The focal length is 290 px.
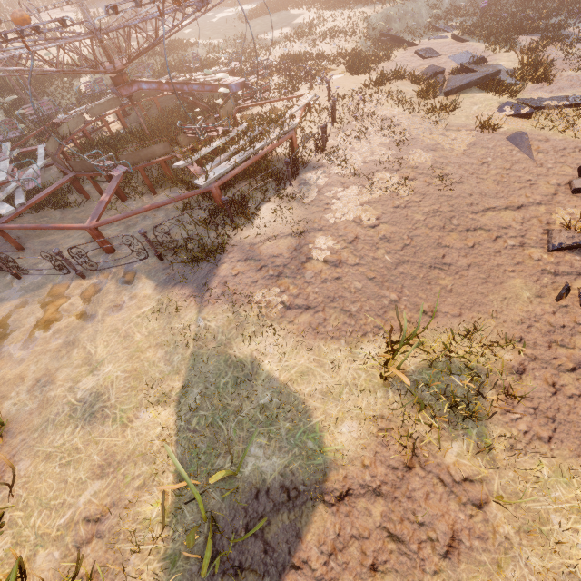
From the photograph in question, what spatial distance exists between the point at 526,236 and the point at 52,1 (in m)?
44.6

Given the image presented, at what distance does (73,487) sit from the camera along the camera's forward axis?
414 centimetres

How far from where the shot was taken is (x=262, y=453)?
13.2 ft

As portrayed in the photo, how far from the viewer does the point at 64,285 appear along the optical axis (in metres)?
7.20

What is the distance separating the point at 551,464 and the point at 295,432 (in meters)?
3.29

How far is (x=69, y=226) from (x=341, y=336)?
280 inches

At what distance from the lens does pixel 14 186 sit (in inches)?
348

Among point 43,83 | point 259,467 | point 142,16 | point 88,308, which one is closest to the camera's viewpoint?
point 259,467

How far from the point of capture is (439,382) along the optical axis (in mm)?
4086

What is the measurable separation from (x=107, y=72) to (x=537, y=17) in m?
19.8

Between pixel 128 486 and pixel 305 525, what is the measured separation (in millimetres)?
2501

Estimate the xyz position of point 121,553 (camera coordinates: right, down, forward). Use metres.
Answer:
(-2.06, 3.19, 3.53)

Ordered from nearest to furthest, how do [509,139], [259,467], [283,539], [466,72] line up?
1. [283,539]
2. [259,467]
3. [509,139]
4. [466,72]

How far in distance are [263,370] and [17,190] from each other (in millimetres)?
9877

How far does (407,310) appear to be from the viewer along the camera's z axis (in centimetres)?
536

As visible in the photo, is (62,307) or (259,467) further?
(62,307)

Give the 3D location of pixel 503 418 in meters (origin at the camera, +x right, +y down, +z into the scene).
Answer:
(2.99, 1.81, 4.08)

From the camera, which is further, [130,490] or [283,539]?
[130,490]

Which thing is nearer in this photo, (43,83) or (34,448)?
(34,448)

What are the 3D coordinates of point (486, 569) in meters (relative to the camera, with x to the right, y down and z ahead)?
(2.09, 2.99, 3.11)

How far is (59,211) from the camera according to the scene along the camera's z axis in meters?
10.2

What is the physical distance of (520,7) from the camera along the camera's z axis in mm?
15680

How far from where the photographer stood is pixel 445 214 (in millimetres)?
6441
